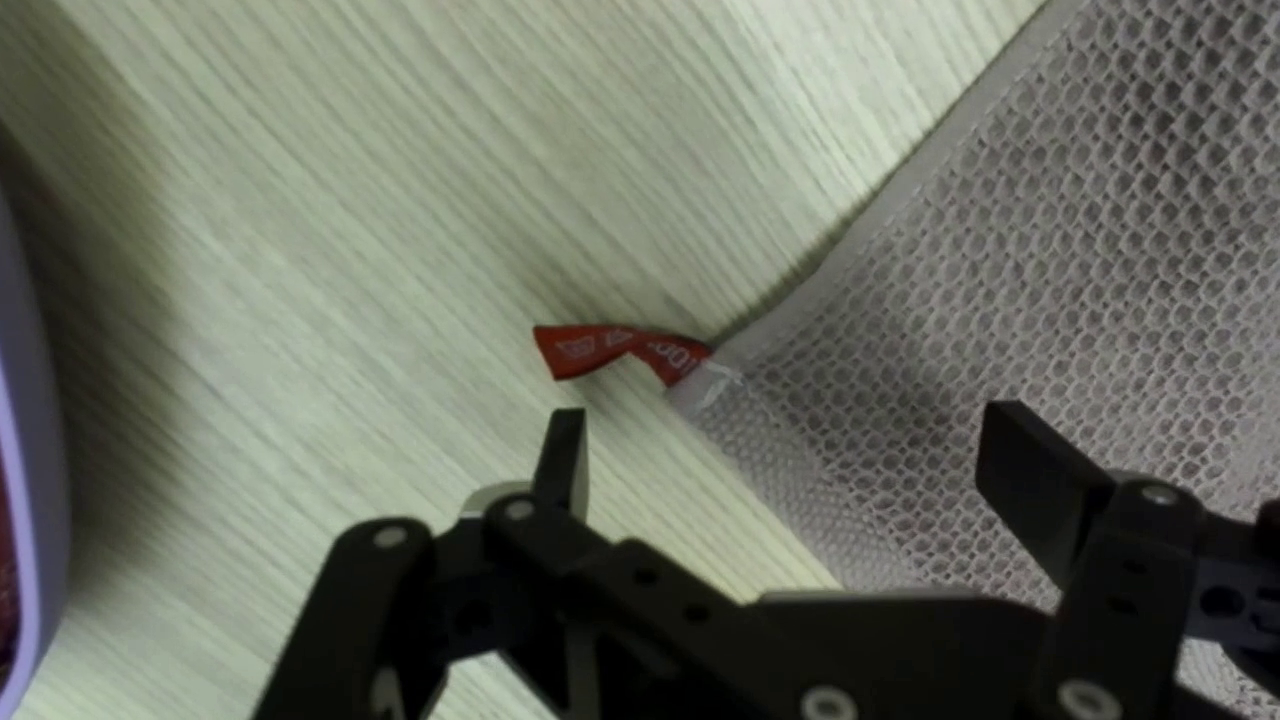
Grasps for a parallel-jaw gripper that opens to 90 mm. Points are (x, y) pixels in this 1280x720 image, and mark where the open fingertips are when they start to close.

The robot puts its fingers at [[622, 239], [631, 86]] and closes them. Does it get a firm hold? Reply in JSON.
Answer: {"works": false, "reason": "misses"}

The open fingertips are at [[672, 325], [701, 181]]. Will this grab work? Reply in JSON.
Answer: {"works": false, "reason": "misses"}

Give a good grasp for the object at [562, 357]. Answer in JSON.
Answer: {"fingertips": [[588, 405], [600, 274]]}

